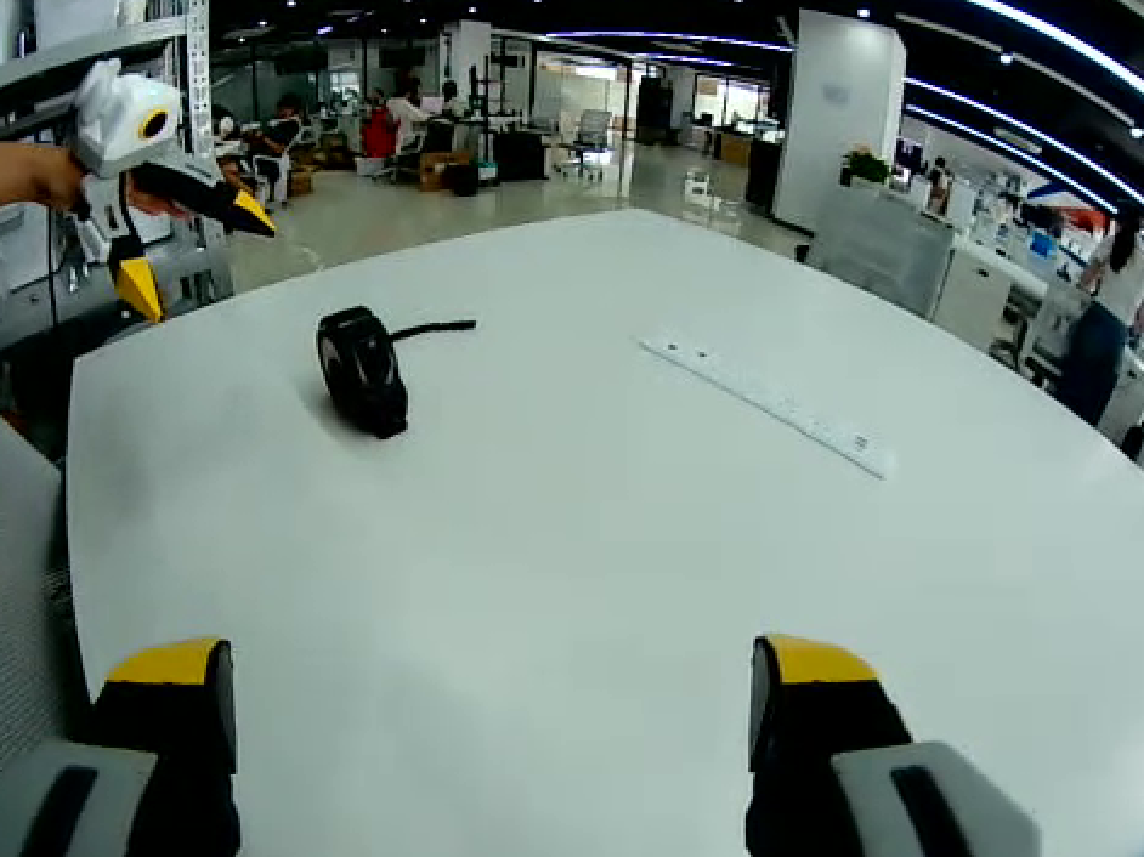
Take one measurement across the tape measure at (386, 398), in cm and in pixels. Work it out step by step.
True size ≈ 8.3 cm
Edge pixels: (381, 438), (395, 332)
Size in the image = sqrt((395 - 381)^2 + (438 - 332)^2) = 107 px
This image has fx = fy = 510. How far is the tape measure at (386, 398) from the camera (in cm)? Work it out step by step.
Distance from the camera = focal length * true size / size in the image = 510 * 8.3 / 107 = 39.6 cm
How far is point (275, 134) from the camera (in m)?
3.930
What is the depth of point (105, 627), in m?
0.230
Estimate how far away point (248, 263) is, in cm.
291.6
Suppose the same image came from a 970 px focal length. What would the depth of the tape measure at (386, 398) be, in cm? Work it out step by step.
Distance from the camera = focal length * true size / size in the image = 970 * 8.3 / 107 = 75.2 cm
